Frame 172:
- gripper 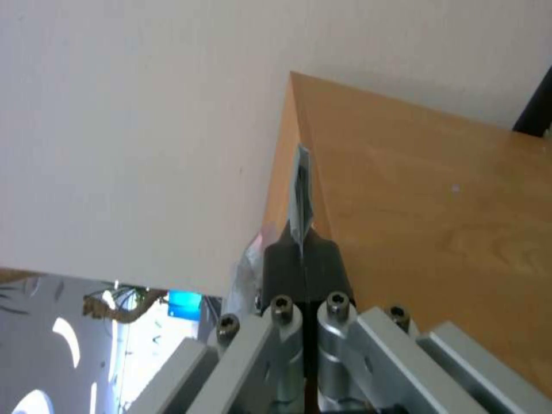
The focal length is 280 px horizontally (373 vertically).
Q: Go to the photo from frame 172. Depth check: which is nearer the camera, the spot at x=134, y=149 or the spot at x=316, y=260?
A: The spot at x=316, y=260 is in front.
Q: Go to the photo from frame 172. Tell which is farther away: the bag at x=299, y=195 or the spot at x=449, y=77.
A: The farther one is the spot at x=449, y=77.
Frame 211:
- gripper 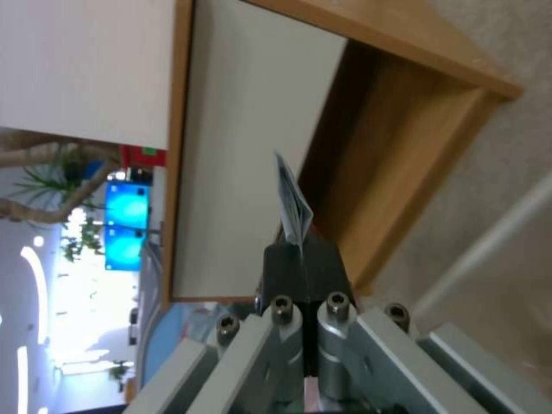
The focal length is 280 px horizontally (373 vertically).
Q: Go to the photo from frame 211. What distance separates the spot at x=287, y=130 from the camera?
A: Roughly 13.4 inches from the viewpoint.
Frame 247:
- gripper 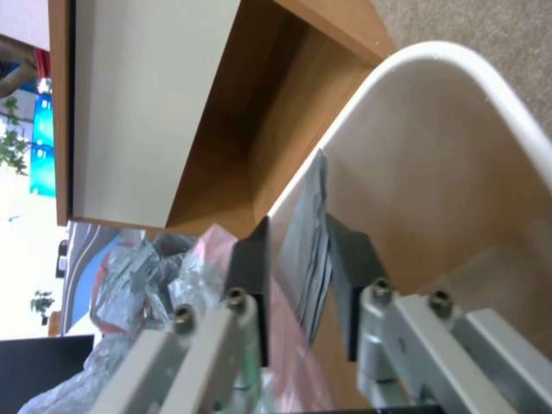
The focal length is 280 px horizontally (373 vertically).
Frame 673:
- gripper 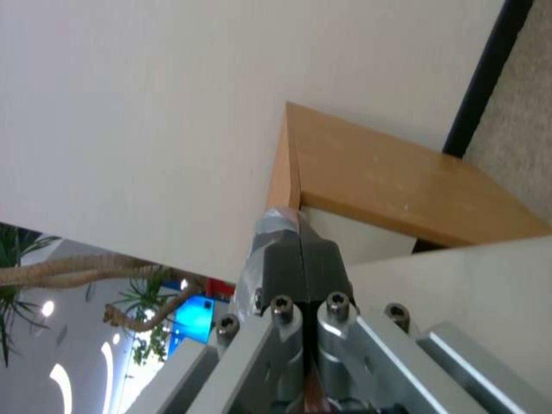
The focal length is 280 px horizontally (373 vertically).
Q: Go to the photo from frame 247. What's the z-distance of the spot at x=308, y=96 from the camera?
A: It's roughly 21.7 inches from the lens.
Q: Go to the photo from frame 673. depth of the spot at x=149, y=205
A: Roughly 28.8 inches.
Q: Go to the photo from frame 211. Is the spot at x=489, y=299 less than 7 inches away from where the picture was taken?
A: no
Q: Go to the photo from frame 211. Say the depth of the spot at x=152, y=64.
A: Around 23.6 inches.
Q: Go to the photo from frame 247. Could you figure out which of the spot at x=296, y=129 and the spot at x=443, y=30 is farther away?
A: The spot at x=296, y=129.
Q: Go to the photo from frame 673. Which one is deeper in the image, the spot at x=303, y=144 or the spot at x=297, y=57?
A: Probably the spot at x=297, y=57.
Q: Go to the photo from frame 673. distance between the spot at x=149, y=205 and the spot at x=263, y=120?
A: About 13.5 inches, straight-line.
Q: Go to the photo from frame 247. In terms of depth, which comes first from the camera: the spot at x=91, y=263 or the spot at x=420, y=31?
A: The nearer one is the spot at x=420, y=31.
